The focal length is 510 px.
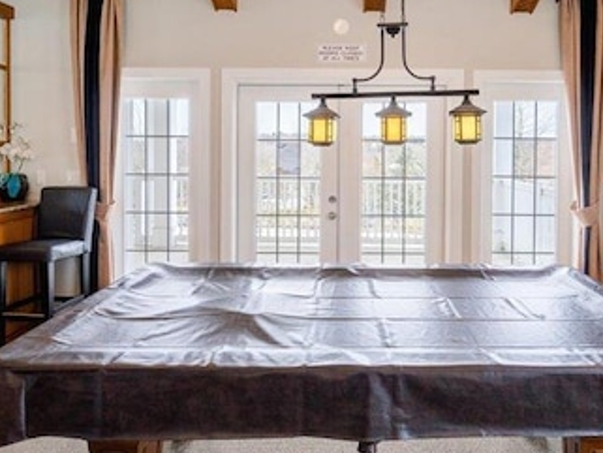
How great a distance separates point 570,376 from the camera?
1457 millimetres

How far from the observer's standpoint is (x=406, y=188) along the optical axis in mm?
4076

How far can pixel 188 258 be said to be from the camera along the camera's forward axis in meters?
4.32

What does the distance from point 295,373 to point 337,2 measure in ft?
10.5

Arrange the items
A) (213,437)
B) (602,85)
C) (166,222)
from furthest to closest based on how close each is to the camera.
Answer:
(166,222) → (602,85) → (213,437)

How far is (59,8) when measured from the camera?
4.17m

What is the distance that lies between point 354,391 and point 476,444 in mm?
1345

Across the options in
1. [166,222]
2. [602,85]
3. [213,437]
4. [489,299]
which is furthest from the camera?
[166,222]

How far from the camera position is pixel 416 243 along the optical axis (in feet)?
13.5

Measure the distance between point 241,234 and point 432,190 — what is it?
1.60 metres

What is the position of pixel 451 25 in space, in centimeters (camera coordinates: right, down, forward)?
(119, -159, 380)

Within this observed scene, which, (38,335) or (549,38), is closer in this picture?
(38,335)

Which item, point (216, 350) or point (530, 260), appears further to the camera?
point (530, 260)

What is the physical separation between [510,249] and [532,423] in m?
2.79

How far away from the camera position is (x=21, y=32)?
425 cm

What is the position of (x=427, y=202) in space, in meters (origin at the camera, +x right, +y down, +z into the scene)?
(1.03, -0.21, 4.05)

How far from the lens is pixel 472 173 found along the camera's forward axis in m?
3.94

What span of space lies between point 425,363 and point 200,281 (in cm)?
138

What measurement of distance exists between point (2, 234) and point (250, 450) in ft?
8.01

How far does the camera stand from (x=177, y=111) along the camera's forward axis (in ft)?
13.9

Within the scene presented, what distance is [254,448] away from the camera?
2602 millimetres

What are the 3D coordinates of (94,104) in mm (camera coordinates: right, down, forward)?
(-1573, -966, 4105)

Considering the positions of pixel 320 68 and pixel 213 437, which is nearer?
pixel 213 437
